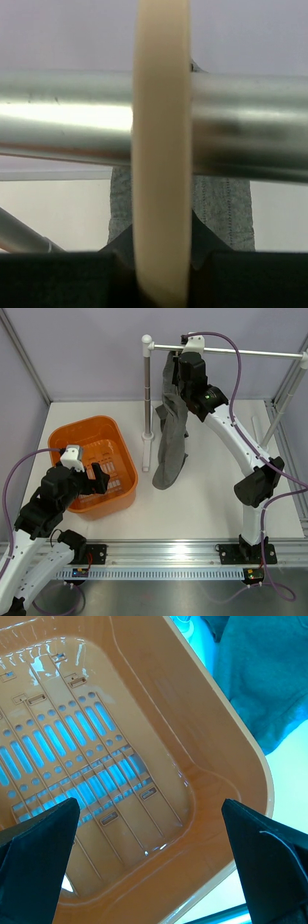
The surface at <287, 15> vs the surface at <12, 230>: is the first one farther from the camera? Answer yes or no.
Yes.
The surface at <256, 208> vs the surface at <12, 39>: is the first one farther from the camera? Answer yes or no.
Yes.
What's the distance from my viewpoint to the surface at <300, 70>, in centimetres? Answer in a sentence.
The depth of the surface at <300, 70> is 38.5 cm.
